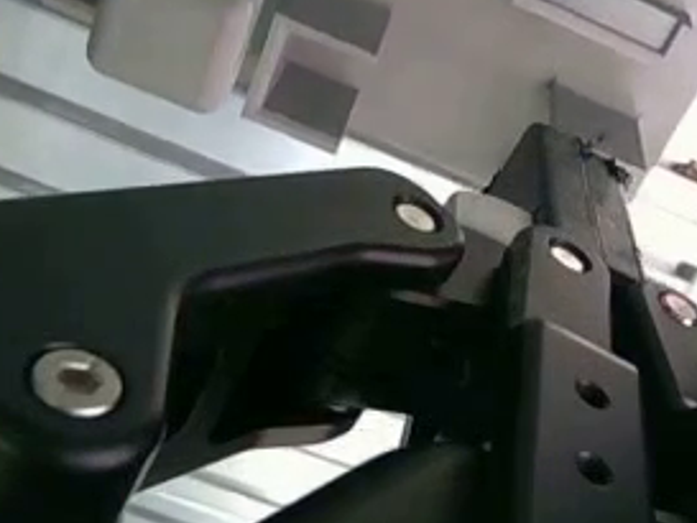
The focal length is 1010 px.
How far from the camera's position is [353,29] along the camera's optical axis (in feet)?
1.040

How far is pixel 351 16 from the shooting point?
0.325 m

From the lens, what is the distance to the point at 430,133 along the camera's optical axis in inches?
14.28

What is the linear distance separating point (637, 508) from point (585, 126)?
0.259m

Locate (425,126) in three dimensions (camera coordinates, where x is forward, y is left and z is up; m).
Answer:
(0.362, -0.028, 0.049)

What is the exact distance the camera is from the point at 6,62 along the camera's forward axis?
0.381 m

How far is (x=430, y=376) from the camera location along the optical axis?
0.111 meters

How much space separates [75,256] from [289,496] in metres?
0.408

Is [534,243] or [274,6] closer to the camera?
[534,243]

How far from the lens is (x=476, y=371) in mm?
107

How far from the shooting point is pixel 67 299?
0.268 ft

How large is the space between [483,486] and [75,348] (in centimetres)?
3.5

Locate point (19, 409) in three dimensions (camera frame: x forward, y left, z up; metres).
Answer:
(0.071, 0.022, -0.010)

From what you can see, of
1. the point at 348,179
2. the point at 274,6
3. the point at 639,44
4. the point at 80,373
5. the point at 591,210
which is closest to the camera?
the point at 80,373

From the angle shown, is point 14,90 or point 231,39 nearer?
point 231,39

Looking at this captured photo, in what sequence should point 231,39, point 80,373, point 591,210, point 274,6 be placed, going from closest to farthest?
point 80,373 → point 591,210 → point 231,39 → point 274,6

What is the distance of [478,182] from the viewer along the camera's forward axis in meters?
0.373

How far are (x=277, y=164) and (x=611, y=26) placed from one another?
0.448 feet

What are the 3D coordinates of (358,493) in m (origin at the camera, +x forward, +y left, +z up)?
(0.081, -0.001, -0.018)

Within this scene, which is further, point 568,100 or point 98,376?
point 568,100

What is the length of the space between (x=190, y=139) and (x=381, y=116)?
7.5 cm

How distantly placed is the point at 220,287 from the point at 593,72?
0.273 m

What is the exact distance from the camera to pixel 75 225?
9.0 cm
